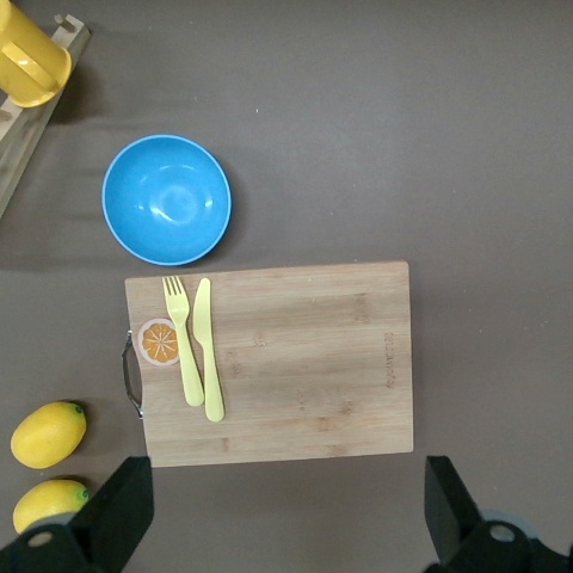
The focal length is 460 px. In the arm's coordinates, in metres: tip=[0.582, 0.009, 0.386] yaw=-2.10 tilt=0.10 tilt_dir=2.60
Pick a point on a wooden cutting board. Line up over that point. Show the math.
Wooden cutting board: pixel (313, 339)
Going straight down, the gripper lands at: (310, 284)
Offset right in the picture ≈ 0.002 m
Offset up in the picture ≈ -0.065 m
Picture right, in the arm's axes = (cos(yaw), sin(yaw)) = (cos(-2.10), sin(-2.10)) = (-0.505, -0.863)
Picture up, in the arm's axes = (-sin(yaw), cos(yaw)) = (0.863, -0.505)
Move = offset right · picture right + offset up · picture up = 0.002 · (-0.505, -0.863) + (-0.065) · (0.863, -0.505) = (-0.057, 0.031) m
New position = tip + move = (0.582, 0.009) + (-0.057, 0.031) = (0.525, 0.040) m
Length of the move = √((-0.057)² + 0.031²) = 0.065 m
Lined up to begin with (within 0.02 m)? 0.065 ≥ 0.02, so no
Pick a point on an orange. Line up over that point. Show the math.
Orange: pixel (156, 337)
Going straight down, the gripper lands at: (310, 284)
Offset right in the picture ≈ -0.181 m
Offset up in the picture ≈ -0.057 m
Picture right, in the arm's axes = (cos(yaw), sin(yaw)) = (cos(-2.10), sin(-2.10)) = (-0.505, -0.863)
Picture up, in the arm's axes = (-sin(yaw), cos(yaw)) = (0.863, -0.505)
Move = offset right · picture right + offset up · picture up = -0.181 · (-0.505, -0.863) + (-0.057) · (0.863, -0.505) = (0.042, 0.185) m
New position = tip + move = (0.582, 0.009) + (0.042, 0.185) = (0.624, 0.194) m
Length of the move = √(0.042² + 0.185²) = 0.190 m
Lined up to begin with (within 0.02 m)? 0.190 ≥ 0.02, so no
